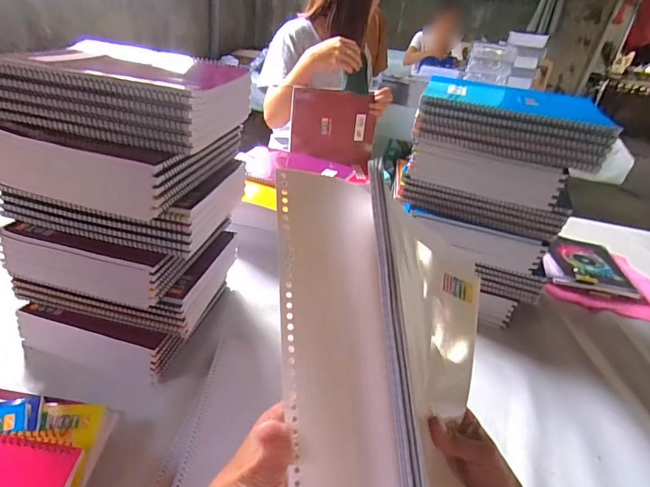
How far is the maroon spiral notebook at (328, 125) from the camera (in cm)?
118.4
